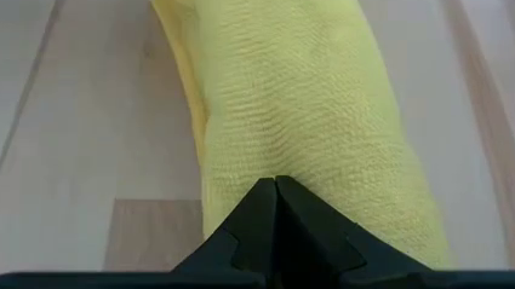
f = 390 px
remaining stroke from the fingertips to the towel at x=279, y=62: 0.5 in
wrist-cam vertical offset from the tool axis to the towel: up: 1.4 in
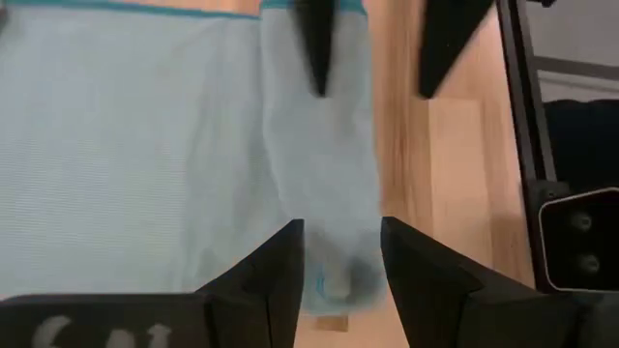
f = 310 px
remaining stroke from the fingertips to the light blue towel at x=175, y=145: 2.8 in
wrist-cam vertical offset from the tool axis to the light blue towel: up: 0.5 in
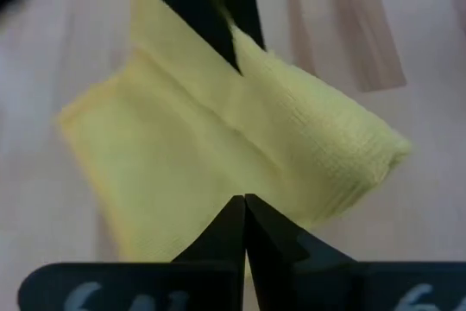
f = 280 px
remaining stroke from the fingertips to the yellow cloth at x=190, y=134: 2.0 in
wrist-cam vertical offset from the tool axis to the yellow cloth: up: 0.6 in
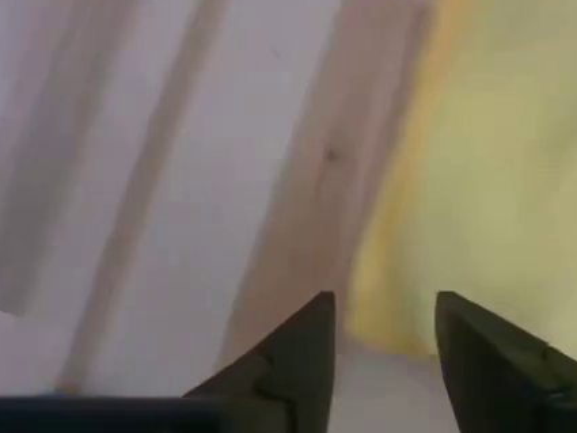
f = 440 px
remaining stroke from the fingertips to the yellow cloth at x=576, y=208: 1.7 in
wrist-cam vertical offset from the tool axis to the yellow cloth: up: 0.5 in
